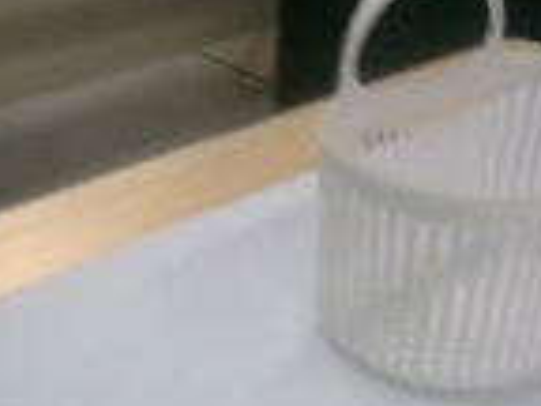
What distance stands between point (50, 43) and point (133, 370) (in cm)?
134.3

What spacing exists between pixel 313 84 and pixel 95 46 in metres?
0.45

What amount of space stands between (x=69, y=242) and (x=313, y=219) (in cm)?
13.0

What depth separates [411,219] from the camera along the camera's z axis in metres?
0.27

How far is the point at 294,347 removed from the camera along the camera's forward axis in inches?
13.10

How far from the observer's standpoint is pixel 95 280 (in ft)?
1.21

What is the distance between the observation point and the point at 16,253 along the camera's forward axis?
1.391 feet

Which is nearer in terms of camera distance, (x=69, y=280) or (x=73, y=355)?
(x=73, y=355)

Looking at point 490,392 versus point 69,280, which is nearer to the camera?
point 490,392

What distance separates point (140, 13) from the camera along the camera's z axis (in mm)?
1665

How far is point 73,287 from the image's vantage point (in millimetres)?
365

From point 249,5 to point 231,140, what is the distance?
1353mm

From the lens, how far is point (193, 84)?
2154 millimetres

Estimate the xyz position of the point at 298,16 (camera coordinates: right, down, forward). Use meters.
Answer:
(0.049, -0.320, 1.453)

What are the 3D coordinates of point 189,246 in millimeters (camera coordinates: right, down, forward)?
(-39, 21, 394)

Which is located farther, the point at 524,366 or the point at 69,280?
the point at 69,280

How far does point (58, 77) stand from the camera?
5.258ft

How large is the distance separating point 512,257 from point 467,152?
0.358 feet

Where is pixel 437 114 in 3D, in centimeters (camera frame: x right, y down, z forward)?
(7.0, -3.6, 34.7)

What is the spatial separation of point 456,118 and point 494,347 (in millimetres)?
109

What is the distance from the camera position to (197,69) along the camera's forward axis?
2227 mm
